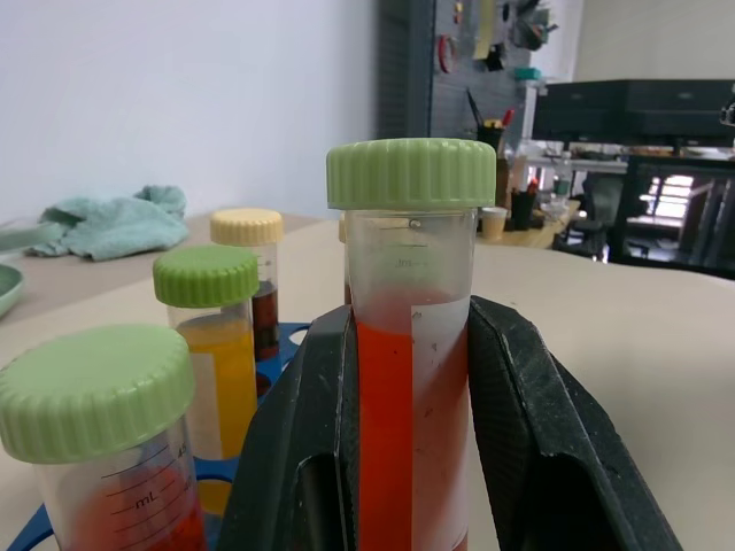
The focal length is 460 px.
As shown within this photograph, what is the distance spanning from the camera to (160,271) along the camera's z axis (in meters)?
0.14

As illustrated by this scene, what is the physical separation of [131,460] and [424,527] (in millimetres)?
60

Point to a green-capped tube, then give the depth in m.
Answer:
(109, 481), 0.081 m

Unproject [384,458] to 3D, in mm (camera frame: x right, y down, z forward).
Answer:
(4, 37, 91)

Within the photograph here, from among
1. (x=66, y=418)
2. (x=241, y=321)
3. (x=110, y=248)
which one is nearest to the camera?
(x=66, y=418)

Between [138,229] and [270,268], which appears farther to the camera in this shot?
[138,229]

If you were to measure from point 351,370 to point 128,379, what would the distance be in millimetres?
40

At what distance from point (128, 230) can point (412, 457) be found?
1.859ft

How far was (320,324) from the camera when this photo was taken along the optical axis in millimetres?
89

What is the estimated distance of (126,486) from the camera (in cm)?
8.4

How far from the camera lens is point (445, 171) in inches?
3.01

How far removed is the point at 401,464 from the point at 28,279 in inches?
20.45

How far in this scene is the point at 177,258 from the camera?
0.14 metres

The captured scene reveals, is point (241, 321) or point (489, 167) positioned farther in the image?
point (241, 321)

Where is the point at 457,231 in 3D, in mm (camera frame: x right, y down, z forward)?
(17, -9, 85)

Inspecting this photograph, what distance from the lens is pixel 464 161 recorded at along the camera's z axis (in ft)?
0.26

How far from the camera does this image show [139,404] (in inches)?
3.13

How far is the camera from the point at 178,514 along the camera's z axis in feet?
0.32
